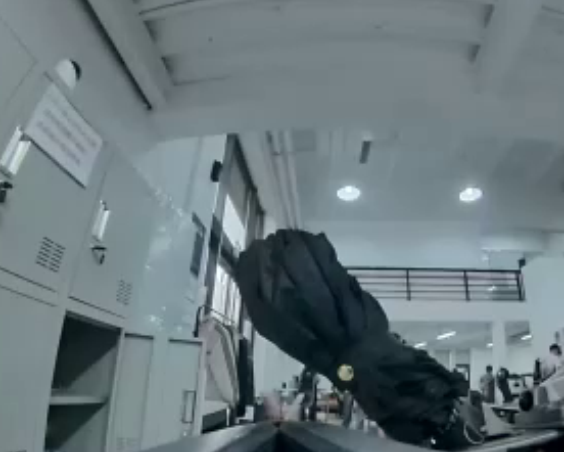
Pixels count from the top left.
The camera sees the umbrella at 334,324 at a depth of 0.24 metres.
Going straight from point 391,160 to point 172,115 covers 4.48 metres.
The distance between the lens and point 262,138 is 5.20 metres.
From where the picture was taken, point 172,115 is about 1.79 metres away.
